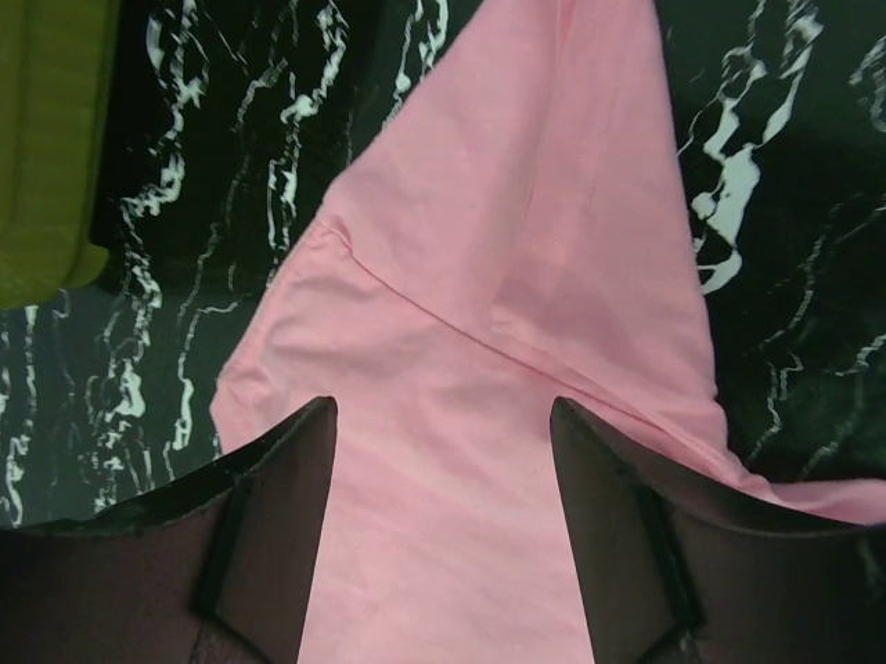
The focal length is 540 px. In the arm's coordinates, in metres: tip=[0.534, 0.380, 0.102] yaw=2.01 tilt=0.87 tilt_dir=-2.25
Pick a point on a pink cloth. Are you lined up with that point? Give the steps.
Pink cloth: at (496, 263)
Spot straight below the gripper: (539, 364)
Offset right in the picture ≈ -0.018 m
Offset up in the picture ≈ 0.041 m
Picture right, in the arm's axes = (cos(yaw), sin(yaw)) = (cos(2.01), sin(2.01)) = (-0.425, 0.905)
Picture up, in the arm's axes = (-sin(yaw), cos(yaw)) = (-0.905, -0.425)
Move = offset right × picture right + offset up × picture up = -0.018 × (-0.425, 0.905) + 0.041 × (-0.905, -0.425) = (-0.029, -0.034) m
New position = tip + move = (0.534, 0.380) + (-0.029, -0.034) = (0.505, 0.346) m
Distance to move = √((-0.029)² + (-0.034)²) = 0.045 m
Lined up (within 0.02 m)? 0.045 ≥ 0.02, so no
